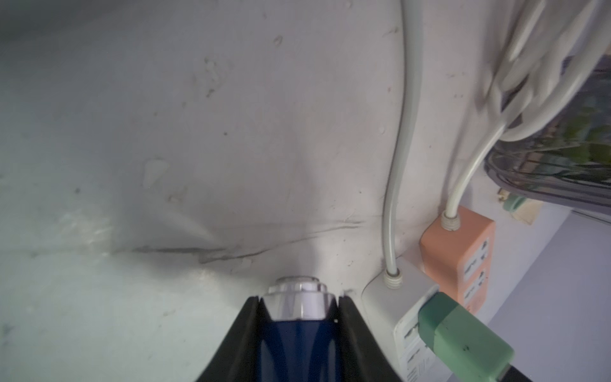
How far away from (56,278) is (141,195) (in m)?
0.04

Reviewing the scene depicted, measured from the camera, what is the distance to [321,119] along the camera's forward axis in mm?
96

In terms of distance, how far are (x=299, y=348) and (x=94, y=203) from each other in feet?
0.27

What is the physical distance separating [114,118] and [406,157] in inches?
5.18

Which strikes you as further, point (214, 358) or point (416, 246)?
point (416, 246)

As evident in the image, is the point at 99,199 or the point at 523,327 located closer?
the point at 99,199

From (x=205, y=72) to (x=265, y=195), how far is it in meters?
0.05

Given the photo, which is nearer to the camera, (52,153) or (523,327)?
(52,153)

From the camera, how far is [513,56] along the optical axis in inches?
5.18

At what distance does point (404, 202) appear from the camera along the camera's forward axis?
0.495ft

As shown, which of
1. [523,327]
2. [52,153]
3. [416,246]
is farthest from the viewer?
[523,327]

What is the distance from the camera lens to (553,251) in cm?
55.3

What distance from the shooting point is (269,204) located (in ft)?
0.33

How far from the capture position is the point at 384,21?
9.2 cm

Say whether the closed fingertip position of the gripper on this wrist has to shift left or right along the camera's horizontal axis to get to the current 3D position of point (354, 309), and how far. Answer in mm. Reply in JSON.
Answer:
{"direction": "right", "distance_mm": 21}

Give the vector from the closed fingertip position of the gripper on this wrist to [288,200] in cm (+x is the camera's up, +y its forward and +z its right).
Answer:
(4.5, 0.9, -0.6)

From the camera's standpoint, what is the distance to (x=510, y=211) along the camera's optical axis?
9.42 inches

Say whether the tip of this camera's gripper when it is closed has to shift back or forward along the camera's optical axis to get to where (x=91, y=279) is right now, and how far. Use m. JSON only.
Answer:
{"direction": "back", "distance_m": 0.018}

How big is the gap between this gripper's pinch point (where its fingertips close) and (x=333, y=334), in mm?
18

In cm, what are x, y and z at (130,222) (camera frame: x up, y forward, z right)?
(-1.1, 7.7, -6.1)

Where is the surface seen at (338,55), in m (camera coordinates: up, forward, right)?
(0.051, 0.089, 0.015)

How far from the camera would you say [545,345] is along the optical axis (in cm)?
50.1

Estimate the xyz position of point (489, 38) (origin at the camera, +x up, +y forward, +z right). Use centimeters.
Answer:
(8.4, 12.7, 11.2)

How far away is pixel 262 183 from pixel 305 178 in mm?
22

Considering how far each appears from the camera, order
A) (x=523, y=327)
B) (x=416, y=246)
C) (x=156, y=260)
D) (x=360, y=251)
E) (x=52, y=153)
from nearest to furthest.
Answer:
(x=52, y=153)
(x=156, y=260)
(x=360, y=251)
(x=416, y=246)
(x=523, y=327)

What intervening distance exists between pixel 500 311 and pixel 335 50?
0.80m

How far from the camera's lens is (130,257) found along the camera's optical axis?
0.08 m
